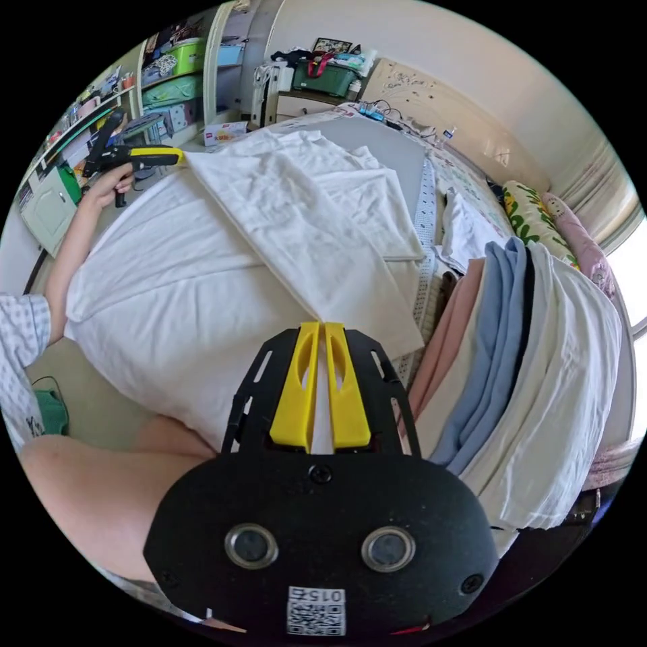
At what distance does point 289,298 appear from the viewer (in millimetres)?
270

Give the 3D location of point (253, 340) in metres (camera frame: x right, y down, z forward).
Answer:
(-0.098, 0.014, 0.241)

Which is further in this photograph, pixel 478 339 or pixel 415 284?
pixel 415 284

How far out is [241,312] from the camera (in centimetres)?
24.7

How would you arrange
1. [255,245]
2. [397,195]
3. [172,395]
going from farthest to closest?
[397,195] → [255,245] → [172,395]

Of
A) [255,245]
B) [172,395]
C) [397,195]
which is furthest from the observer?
[397,195]

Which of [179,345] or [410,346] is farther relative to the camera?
[410,346]

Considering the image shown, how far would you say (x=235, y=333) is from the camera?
0.238m

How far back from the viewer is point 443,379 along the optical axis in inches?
10.25

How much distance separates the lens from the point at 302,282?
0.276 m

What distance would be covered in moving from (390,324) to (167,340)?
0.336m

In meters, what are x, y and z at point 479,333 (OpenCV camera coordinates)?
(0.239, 0.007, 0.242)

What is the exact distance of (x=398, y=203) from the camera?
0.408 metres

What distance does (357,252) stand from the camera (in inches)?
12.58

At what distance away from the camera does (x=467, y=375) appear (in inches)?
9.05

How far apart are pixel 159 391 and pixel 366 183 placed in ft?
2.077

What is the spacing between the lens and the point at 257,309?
0.832 feet

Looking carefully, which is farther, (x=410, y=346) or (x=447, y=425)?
(x=410, y=346)

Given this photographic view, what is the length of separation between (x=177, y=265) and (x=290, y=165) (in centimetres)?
39.2

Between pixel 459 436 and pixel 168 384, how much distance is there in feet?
1.301

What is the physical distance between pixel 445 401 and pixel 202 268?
16.20 inches

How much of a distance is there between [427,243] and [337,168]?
0.334m

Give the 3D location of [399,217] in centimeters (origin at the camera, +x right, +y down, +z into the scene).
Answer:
(17.4, -26.9, 39.2)
